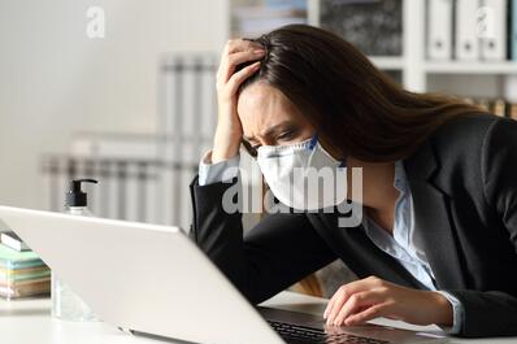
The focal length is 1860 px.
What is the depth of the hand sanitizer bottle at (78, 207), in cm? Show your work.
Edge pixels: (75, 179), (73, 319)
Physical size ≈ 22.4 cm
Size in pixels = √((75 − 73)² + (319 − 179)²) = 140 px
Distance from the camera = focal length × physical size / size in pixels = 1860 × 22.4 / 140 = 297.6 cm
